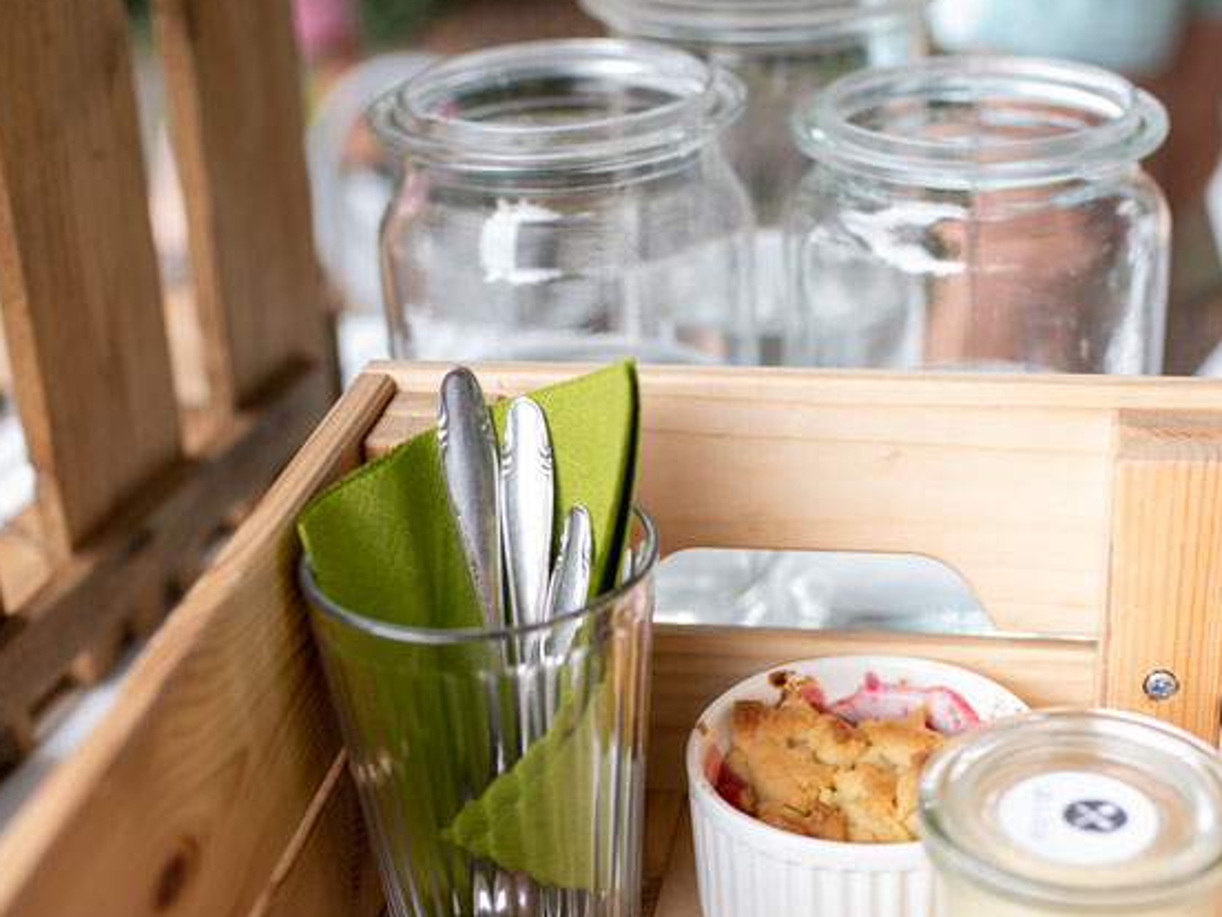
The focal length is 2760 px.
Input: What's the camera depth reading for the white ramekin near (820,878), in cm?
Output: 70.2
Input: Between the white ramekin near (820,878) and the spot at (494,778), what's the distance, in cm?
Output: 8.8
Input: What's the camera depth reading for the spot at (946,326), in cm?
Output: 85.1
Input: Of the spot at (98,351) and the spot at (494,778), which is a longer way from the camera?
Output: spot at (98,351)
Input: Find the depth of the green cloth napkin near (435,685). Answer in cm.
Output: 65.5
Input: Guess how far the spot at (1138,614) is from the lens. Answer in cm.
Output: 73.0
